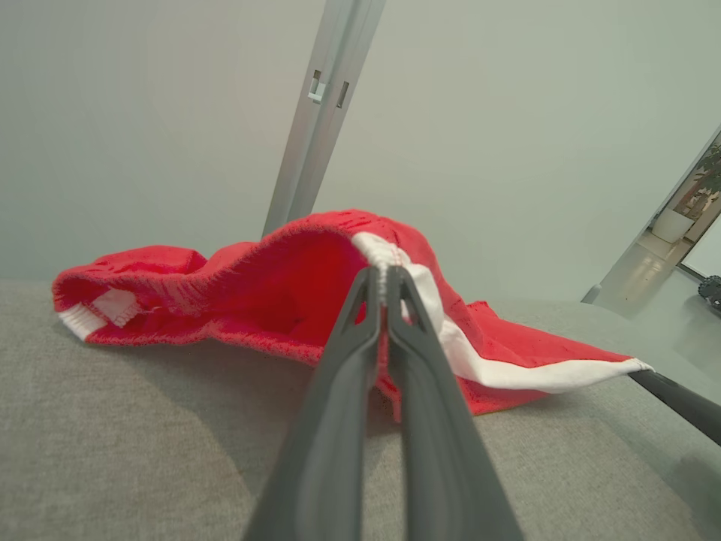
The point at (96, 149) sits 35.6 cm from the camera.
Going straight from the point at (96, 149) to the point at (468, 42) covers 46.0 cm.
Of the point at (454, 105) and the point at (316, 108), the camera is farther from the point at (454, 105).
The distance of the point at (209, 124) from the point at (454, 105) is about 33.9 cm.
